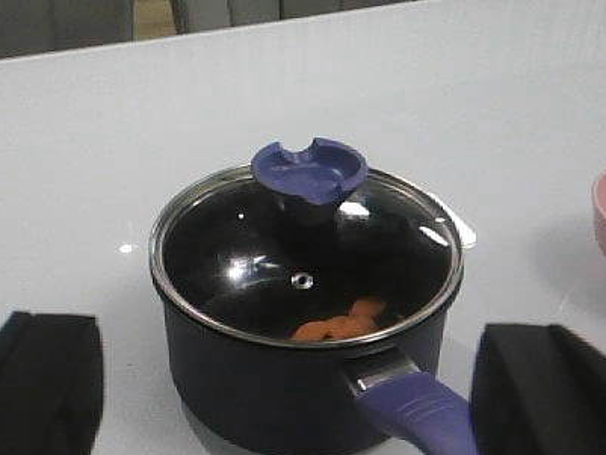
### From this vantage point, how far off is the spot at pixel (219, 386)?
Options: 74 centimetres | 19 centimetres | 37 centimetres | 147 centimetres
37 centimetres

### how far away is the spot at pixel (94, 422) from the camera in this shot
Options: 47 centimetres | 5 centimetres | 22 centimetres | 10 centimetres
10 centimetres

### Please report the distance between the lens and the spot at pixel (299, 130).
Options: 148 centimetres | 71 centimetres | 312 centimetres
71 centimetres

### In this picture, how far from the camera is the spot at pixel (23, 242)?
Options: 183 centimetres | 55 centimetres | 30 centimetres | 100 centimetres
55 centimetres

